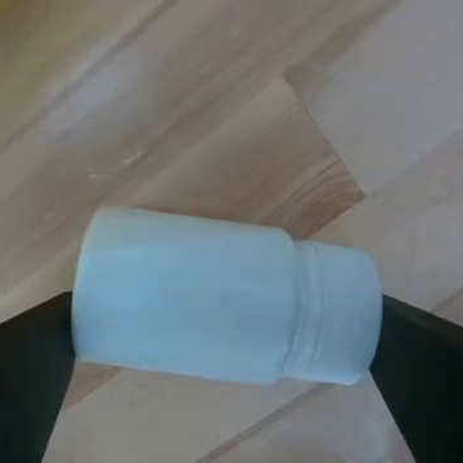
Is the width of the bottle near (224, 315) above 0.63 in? yes
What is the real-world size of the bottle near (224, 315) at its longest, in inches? I'd put the bottle near (224, 315) at 2.7 in.
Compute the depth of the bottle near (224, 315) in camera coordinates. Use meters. Approximately 0.093 m.
